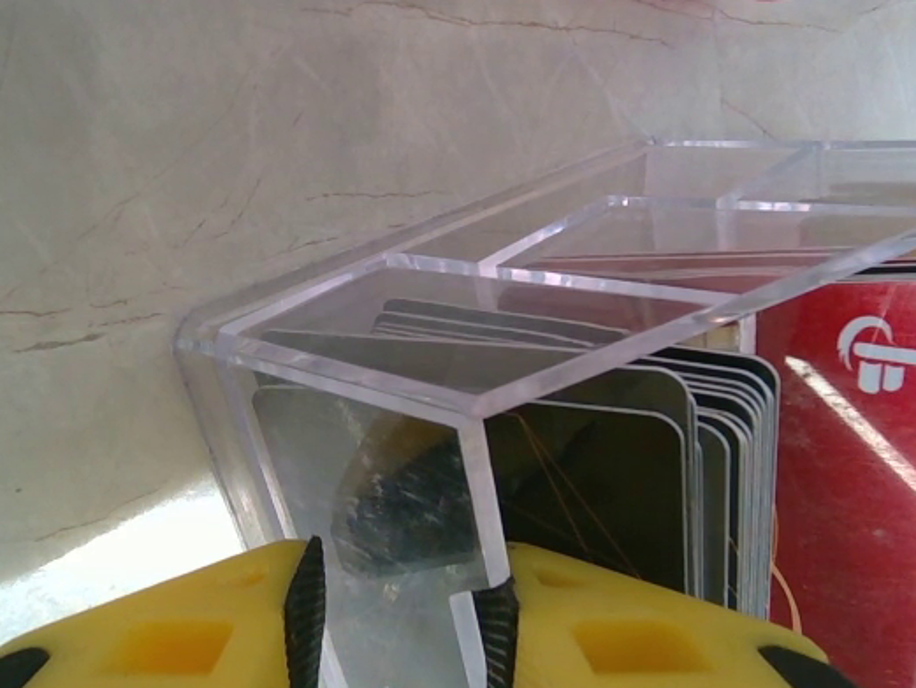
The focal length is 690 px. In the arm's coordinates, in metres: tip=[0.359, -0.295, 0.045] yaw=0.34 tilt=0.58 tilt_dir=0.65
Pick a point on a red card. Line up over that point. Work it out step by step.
Red card: at (867, 352)
Spot straight below the gripper: (400, 576)
Gap right in the image ~ 0.045 m
Gap up in the image ~ 0.032 m
Image right, in the arm's axes = (cos(yaw), sin(yaw)) = (cos(0.34), sin(0.34)) = (0.943, 0.333)
Image up, in the arm's axes = (-sin(yaw), cos(yaw)) = (-0.333, 0.943)
Move = gap right * image right + gap up * image up = 0.045 * (0.943, 0.333) + 0.032 * (-0.333, 0.943) = (0.032, 0.045) m
Goal = tip + move = (0.359, -0.295) + (0.032, 0.045) = (0.391, -0.250) m
Distance to move = sqrt(0.032**2 + 0.045**2) = 0.055 m
Lined up to begin with (within 0.02 m)? 0.055 >= 0.02, so no
